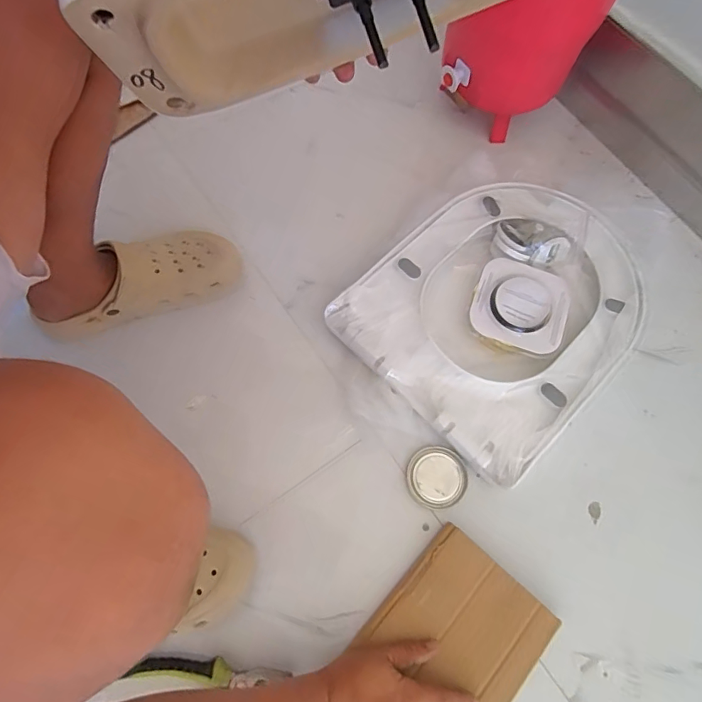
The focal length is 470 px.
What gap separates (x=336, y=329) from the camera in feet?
2.123

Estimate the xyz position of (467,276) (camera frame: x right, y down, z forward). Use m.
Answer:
(0.170, -0.108, 0.682)

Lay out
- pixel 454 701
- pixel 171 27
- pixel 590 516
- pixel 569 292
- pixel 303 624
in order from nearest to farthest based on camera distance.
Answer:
pixel 171 27 → pixel 454 701 → pixel 303 624 → pixel 590 516 → pixel 569 292

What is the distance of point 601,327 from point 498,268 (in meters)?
0.162

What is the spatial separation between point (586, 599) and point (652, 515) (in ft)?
0.463

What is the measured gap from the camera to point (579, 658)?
536 millimetres

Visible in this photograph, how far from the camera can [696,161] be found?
716 millimetres

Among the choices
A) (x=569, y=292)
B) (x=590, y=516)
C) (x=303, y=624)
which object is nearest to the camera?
(x=303, y=624)

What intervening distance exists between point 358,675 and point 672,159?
2.798ft

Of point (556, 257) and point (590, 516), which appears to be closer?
point (590, 516)

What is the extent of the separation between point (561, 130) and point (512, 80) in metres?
0.179

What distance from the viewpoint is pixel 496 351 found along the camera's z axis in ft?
2.095

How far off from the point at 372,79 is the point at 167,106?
60.8 centimetres

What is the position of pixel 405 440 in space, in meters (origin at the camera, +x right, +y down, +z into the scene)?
(0.072, 0.118, 0.615)

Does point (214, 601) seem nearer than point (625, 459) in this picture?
Yes

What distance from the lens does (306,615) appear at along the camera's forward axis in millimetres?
545

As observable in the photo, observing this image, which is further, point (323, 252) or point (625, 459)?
point (323, 252)

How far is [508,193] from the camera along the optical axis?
2.319 feet

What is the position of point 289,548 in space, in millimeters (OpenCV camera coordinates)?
(-77, 246, 583)

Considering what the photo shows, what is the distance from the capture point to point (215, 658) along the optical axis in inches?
20.18

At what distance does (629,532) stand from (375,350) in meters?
0.395

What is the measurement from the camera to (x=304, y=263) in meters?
0.719

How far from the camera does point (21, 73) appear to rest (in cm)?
32.1
